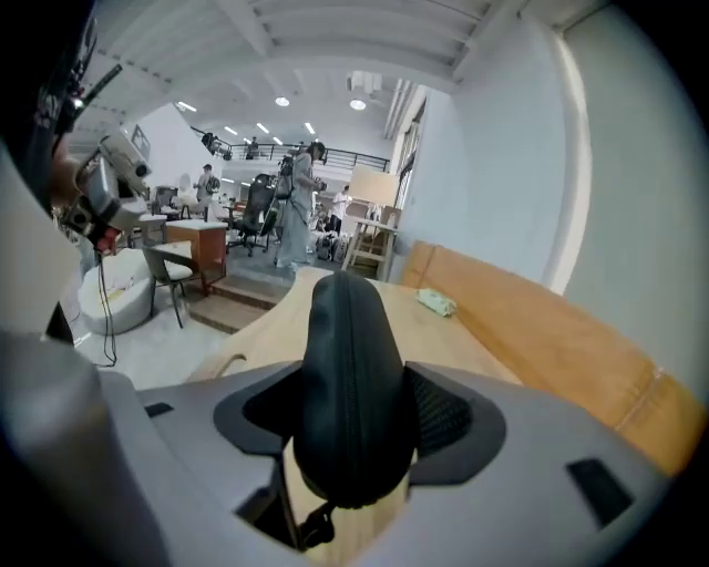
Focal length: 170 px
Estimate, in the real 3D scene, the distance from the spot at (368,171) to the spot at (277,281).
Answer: ~273 centimetres
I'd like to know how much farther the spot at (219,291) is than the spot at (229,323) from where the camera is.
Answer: ~26 centimetres
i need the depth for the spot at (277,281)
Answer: ~168 centimetres
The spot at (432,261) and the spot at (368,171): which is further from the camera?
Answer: the spot at (368,171)
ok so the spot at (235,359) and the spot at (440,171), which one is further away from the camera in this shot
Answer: the spot at (440,171)
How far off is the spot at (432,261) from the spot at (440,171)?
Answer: ~97 centimetres
